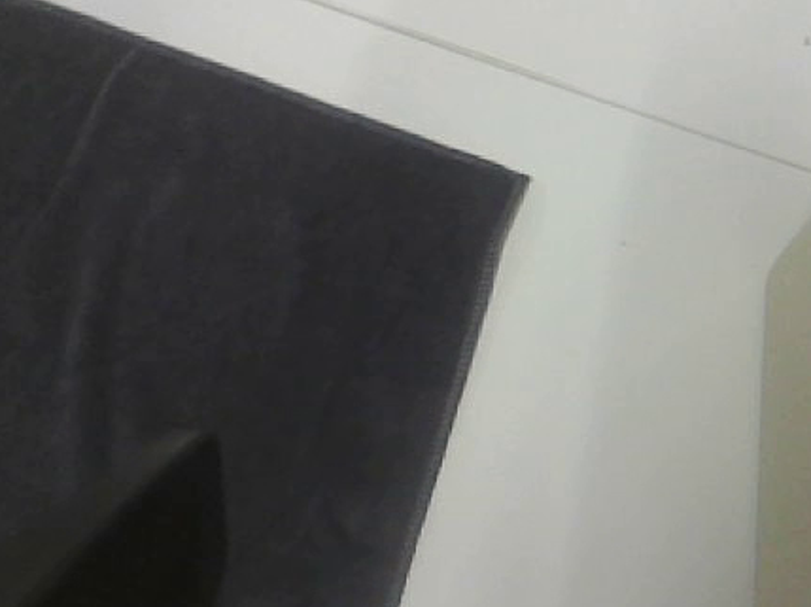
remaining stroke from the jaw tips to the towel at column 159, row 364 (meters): 0.26
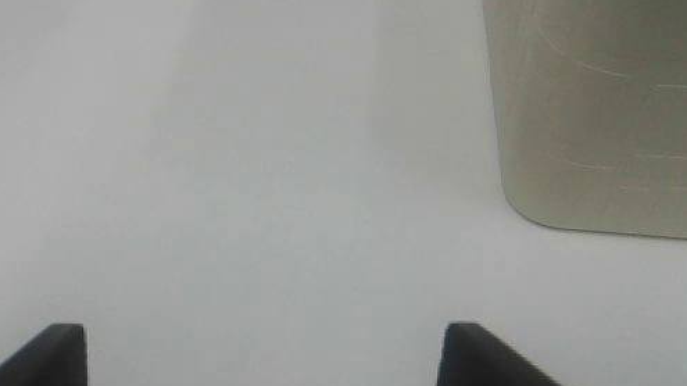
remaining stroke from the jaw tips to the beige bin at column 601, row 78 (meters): 0.22
